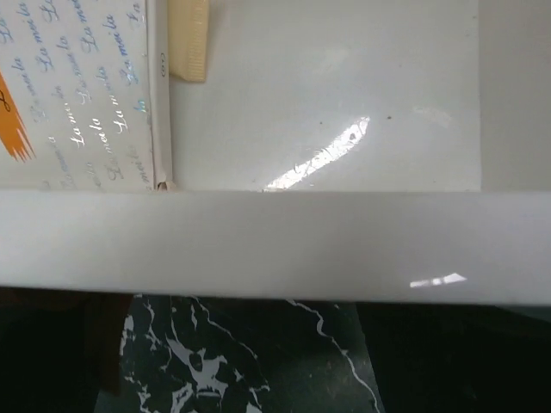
From where the picture was taken, the spot at pixel [270, 182] is about 188 millimeters away.
Judging by eye, the spot at pixel [180, 276] is 66 millimeters from the camera.
The spot at pixel [550, 168] and the spot at pixel [193, 224] sit about 190 millimeters from each other.
Between the spot at pixel [408, 263] and the spot at pixel [137, 239], the distance is 49 millimeters.
The spot at pixel [408, 263] sits 67 millimeters from the camera.
The spot at pixel [137, 239] is at a depth of 66 millimeters.
